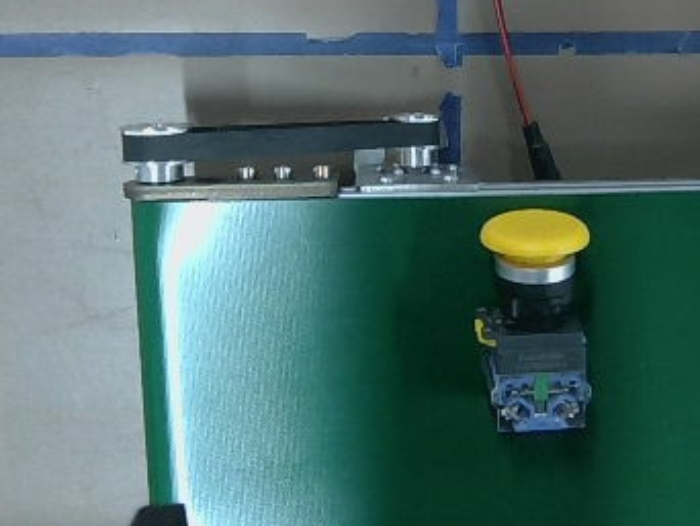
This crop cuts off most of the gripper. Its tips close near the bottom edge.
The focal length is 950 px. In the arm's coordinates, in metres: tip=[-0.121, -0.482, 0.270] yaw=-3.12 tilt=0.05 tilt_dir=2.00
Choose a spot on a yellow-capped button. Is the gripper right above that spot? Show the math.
Yellow-capped button: at (531, 238)
Where the gripper would land: (419, 247)
Error right in the image: about 0.039 m
Error up in the image: about 0.007 m
Image right, in the arm's axes = (cos(yaw), sin(yaw)) = (cos(-3.12), sin(-3.12)) = (-1.000, -0.022)
Image up, in the arm's axes = (-sin(yaw), cos(yaw)) = (0.022, -1.000)
Move = error right * image right + error up * image up = 0.039 * (-1.000, -0.022) + 0.007 * (0.022, -1.000) = (-0.039, -0.008) m
New position = tip + move = (-0.121, -0.482) + (-0.039, -0.008) = (-0.160, -0.490) m
Length of the move = sqrt((-0.039)^2 + (-0.008)^2) = 0.040 m
Lined up (within 0.02 m)? 0.040 >= 0.02, so no
